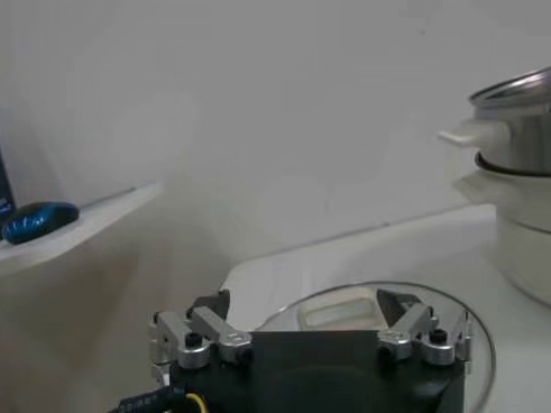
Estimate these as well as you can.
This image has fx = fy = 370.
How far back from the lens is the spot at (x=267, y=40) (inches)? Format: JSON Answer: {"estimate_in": 26}
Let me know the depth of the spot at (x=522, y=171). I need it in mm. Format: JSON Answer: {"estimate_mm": 333}
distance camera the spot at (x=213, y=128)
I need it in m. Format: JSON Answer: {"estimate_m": 0.70}
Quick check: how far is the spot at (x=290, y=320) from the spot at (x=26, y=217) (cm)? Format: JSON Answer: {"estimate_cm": 35}
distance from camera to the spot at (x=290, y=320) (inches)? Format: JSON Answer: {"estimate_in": 19}
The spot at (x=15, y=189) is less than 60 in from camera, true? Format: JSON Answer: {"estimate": true}
